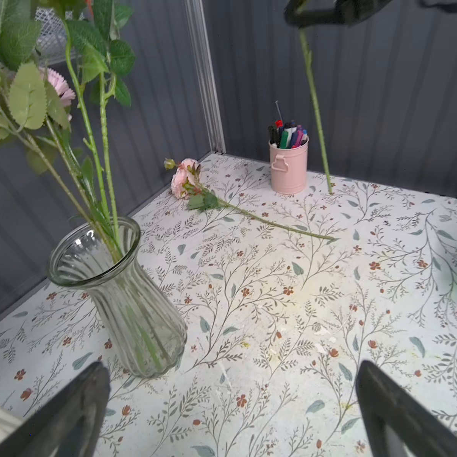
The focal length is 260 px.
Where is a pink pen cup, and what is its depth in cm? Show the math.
Pixel: (289, 160)
Endpoints: (288, 149), (290, 193)
Size in pixels = √((290 - 288)² + (193 - 149)²) = 44 px
Physical size ≈ 10.8 cm
Distance from the camera = focal length · physical size / size in pixels = 260 · 10.8 / 44 = 63.8 cm
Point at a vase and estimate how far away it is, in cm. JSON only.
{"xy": [142, 319], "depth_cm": 31.0}
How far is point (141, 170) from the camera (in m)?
0.706
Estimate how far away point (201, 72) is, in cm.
77.5
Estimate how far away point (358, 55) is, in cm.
56.6
